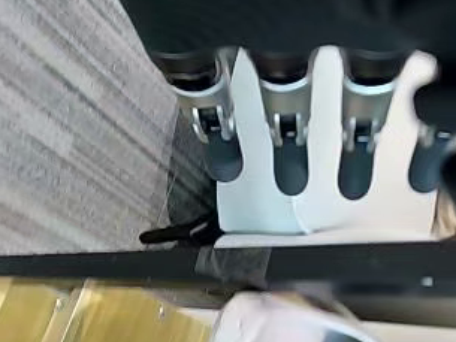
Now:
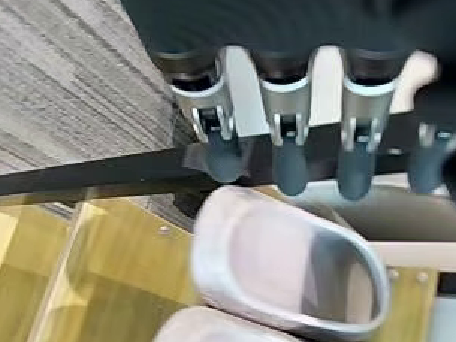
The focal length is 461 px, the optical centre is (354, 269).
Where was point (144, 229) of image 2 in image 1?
[141, 313]
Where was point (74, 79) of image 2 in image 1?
[71, 150]
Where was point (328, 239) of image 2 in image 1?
[336, 334]
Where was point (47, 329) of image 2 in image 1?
out of view
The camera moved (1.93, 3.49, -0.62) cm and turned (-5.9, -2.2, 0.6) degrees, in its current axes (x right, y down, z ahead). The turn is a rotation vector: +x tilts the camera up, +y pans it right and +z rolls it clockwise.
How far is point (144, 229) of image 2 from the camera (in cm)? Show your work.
In image 1: (141, 313)
Lens distortion: small
With the camera's turn undone = (141, 313) rotated by (5.9, 2.2, -0.6) degrees = (163, 267)
Shift in y = 267 - 229 = 38 px
Pixels from centre = 267 - 269 = -2 px
Depth = (focal length * move down - pixels from centre * move ahead) / shift = (461 * 3.49 - (-2) * (-0.62)) / 38 = (1608.89 - 1.24) / 38 = 1607.65 / 38 = 42.3 cm
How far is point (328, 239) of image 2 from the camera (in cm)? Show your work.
In image 1: (336, 334)
Lens distortion: small
With the camera's turn undone = (336, 334) rotated by (5.9, 2.2, -0.6) degrees = (354, 286)
Shift in y = 286 - 239 = 47 px
Pixels from centre = 286 - 269 = 17 px
Depth = (focal length * move down - pixels from centre * move ahead) / shift = (461 * 3.49 - 17 * (-0.62)) / 47 = (1608.89 - (-10.54)) / 47 = 1619.43 / 47 = 34.5 cm
